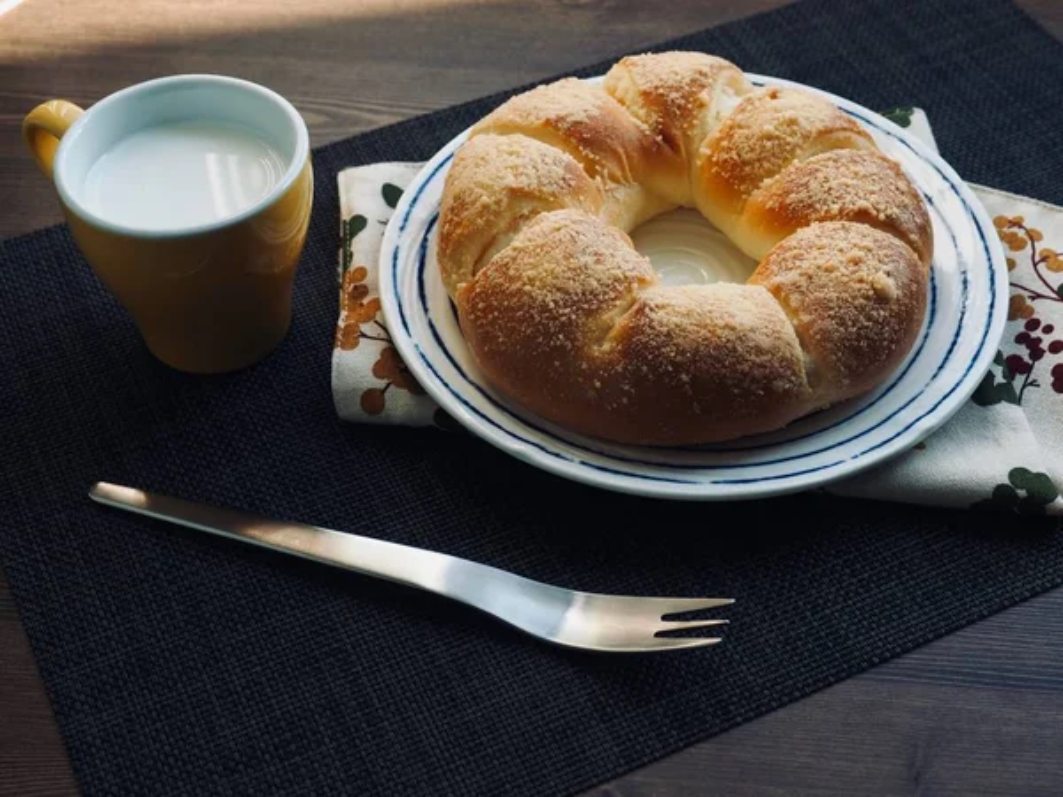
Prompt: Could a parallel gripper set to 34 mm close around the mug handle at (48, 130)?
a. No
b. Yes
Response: b.

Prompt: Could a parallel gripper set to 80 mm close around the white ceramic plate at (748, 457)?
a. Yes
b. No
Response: b.

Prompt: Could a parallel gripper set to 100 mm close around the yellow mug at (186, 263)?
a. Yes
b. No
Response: a.

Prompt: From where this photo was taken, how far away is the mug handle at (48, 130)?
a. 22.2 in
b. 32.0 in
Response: a.

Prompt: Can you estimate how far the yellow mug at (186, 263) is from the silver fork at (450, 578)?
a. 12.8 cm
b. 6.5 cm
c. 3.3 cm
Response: a.

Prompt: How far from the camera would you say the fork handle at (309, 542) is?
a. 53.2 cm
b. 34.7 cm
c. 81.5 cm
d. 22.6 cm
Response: a.

